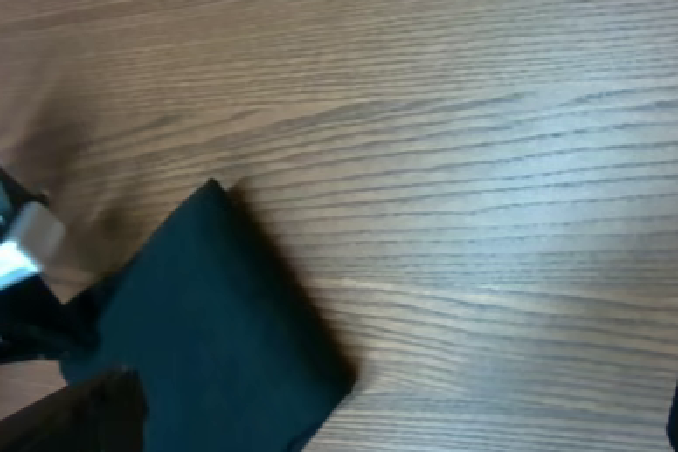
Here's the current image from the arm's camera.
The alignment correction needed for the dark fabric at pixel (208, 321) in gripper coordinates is 135mm left and 168mm down.
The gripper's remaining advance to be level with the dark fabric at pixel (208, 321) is 235mm.
